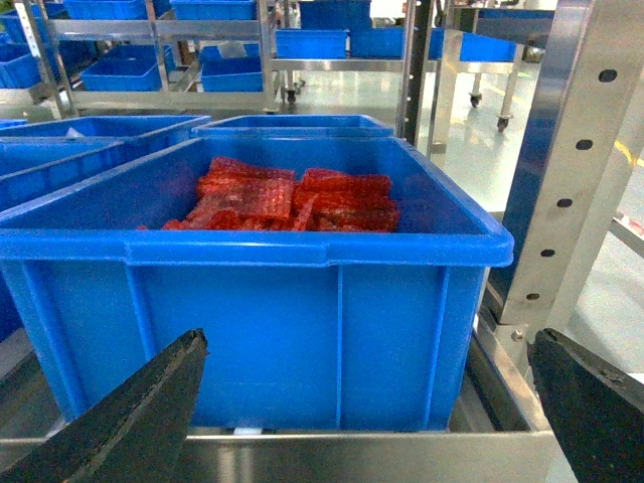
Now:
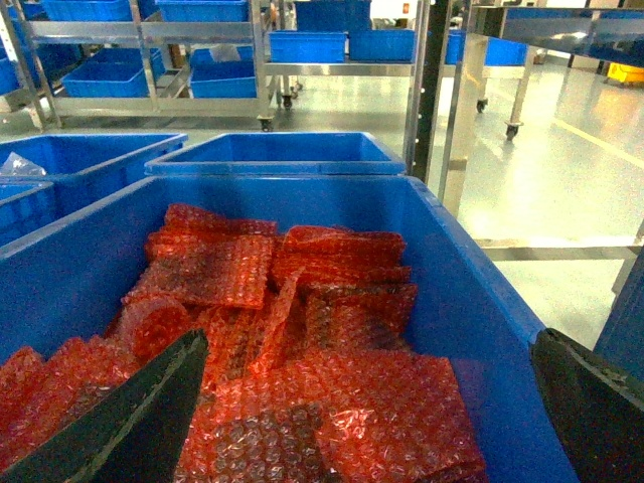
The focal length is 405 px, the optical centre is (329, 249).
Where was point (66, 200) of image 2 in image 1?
[131, 156]
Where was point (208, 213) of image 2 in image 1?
[243, 164]
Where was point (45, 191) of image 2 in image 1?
[118, 147]
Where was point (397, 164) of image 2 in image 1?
[388, 129]
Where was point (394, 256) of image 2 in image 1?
[384, 191]
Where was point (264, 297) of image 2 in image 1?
[289, 214]
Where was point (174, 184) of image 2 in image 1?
[215, 143]
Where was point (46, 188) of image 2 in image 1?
[119, 145]
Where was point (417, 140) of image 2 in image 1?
[406, 118]
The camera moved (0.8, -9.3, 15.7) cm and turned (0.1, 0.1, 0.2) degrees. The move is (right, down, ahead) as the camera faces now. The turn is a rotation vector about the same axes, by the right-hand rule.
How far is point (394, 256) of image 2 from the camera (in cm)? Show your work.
Match in image 1: (384, 191)
Lens distortion: small
With the camera's turn undone = (384, 191) rotated by (-0.1, -0.1, -0.2) degrees = (383, 192)
Disparity in y = 192 - 256 = -64 px
Pixels from centre = 192 - 249 = -57 px
Depth = (focal length * move down - pixels from centre * move ahead) / disparity = (405 * (-9.3) - (-57) * 15.7) / (-64) = (-3766.5 - (-894.9)) / (-64) = -2871.6 / (-64) = 44.9 cm
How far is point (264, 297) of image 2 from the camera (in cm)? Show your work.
Match in image 1: (289, 214)
Lens distortion: small
With the camera's turn undone = (289, 214) rotated by (-0.1, -0.1, -0.2) degrees = (288, 215)
Disparity in y = 215 - 297 = -82 px
Pixels from centre = 215 - 249 = -34 px
Depth = (focal length * move down - pixels from centre * move ahead) / disparity = (405 * (-9.3) - (-34) * 15.7) / (-82) = (-3766.5 - (-533.8)) / (-82) = -3232.7 / (-82) = 39.4 cm
